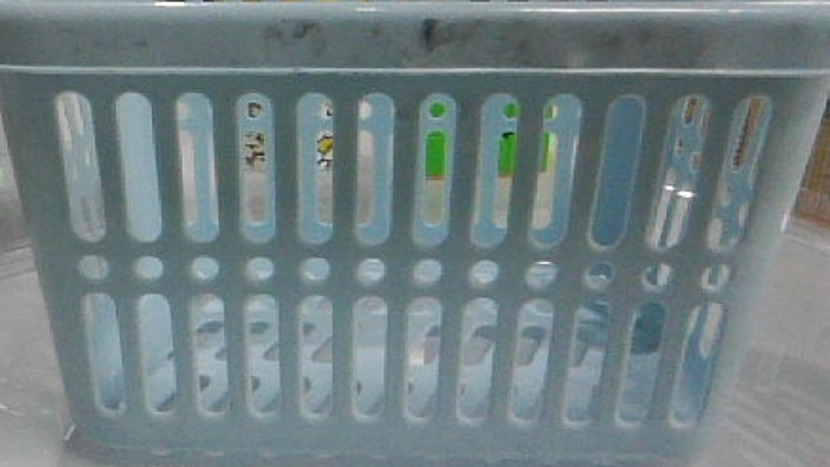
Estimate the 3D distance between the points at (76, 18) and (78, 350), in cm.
13.0
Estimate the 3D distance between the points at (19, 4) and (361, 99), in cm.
10.3
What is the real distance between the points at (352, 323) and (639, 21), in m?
0.137
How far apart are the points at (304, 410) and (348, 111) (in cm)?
11.9
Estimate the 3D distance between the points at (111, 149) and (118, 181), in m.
0.012
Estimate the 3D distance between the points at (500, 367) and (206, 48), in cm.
15.5
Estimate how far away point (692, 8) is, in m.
0.257
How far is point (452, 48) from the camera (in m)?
0.261
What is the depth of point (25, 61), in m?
0.267
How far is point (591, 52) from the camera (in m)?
0.261
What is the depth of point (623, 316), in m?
0.321
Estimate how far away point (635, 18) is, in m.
0.257
